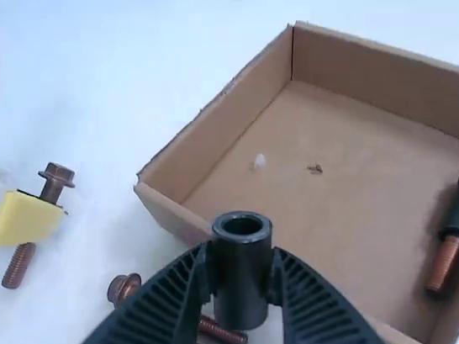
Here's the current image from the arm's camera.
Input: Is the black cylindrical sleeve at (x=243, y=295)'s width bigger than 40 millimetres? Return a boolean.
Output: False
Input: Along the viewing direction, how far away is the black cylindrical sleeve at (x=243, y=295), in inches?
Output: Around 4.8 inches.
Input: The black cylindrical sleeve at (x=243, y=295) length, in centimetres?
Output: Somewhere around 4.0 centimetres.
